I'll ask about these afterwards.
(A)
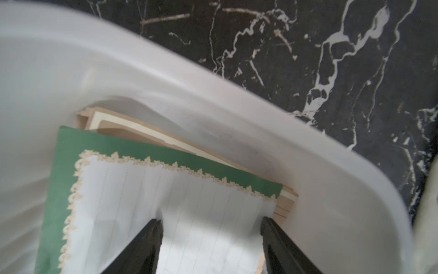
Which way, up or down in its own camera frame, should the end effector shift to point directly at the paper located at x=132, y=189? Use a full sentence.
In the camera picture, the vertical way to aim at the paper located at x=132, y=189 is up.
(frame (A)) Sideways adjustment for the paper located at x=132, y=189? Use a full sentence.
To be in line with the paper located at x=132, y=189, the fingertips should slide 0.045 metres left.
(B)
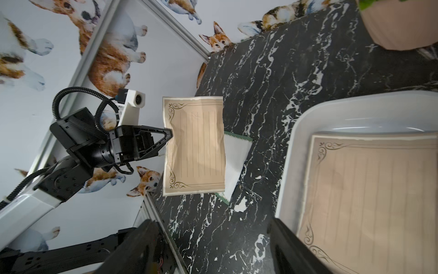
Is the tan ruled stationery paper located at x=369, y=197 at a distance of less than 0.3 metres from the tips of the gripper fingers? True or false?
true
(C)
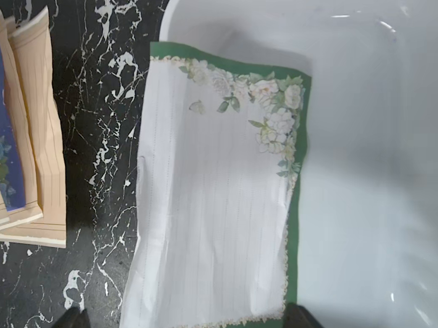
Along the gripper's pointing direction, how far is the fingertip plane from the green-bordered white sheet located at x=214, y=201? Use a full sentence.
The approach-axis offset between the TCP and the green-bordered white sheet located at x=214, y=201 is 0.090 metres.
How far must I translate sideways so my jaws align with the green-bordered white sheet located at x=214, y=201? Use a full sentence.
The horizontal offset in the image from the tool tip to the green-bordered white sheet located at x=214, y=201 is 0.017 metres right.
